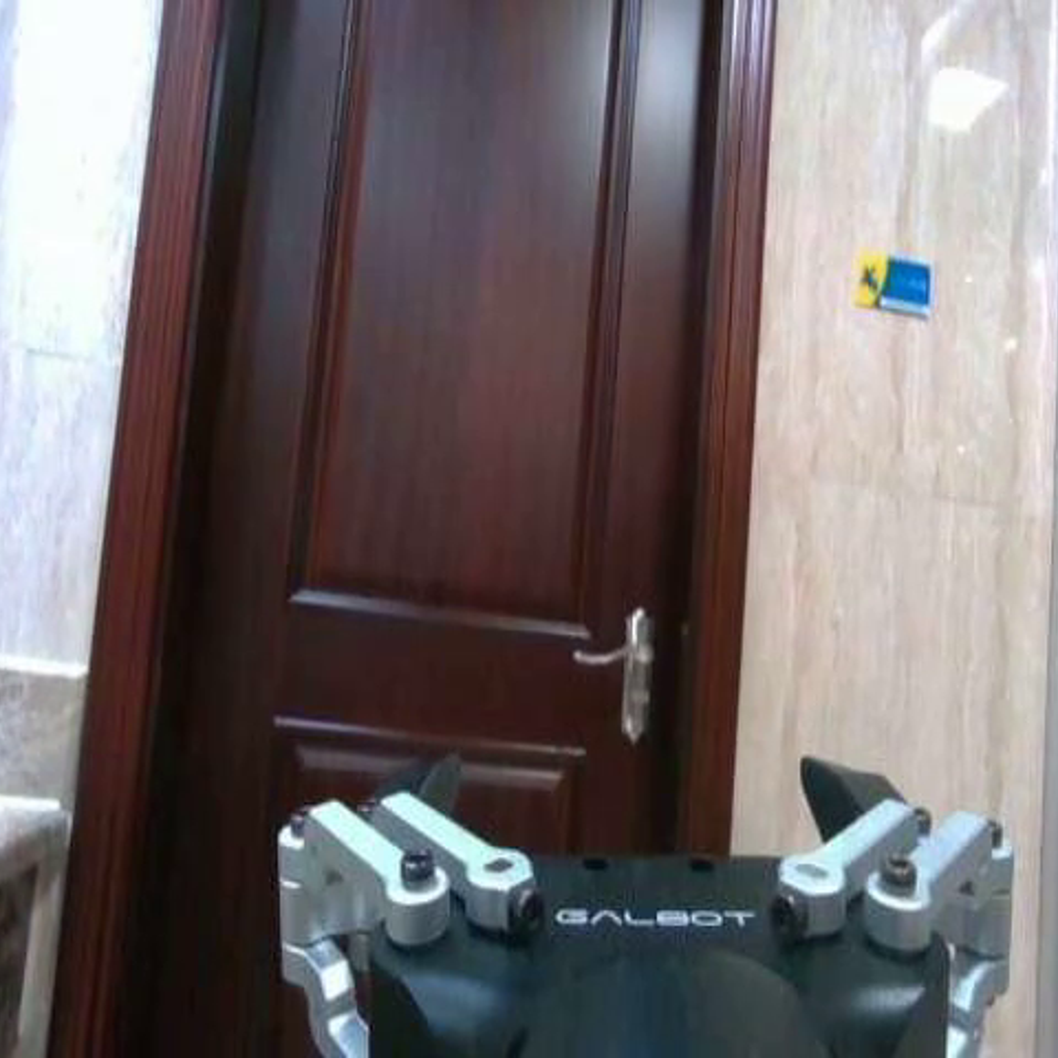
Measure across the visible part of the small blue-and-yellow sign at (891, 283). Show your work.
True size ≈ 11.8 cm
Edge pixels: (858, 278), (930, 290)
Size in the image = √((930 - 858)² + (290 - 278)²) = 73 px
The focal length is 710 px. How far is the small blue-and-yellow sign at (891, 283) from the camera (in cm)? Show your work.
Distance from the camera = focal length × true size / size in the image = 710 × 11.8 / 73 = 114.8 cm
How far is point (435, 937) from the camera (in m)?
0.130
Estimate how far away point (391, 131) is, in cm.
105.1
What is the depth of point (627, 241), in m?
1.109
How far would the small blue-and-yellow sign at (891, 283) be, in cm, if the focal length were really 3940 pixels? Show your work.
Distance from the camera = focal length × true size / size in the image = 3940 × 11.8 / 73 = 636.9 cm
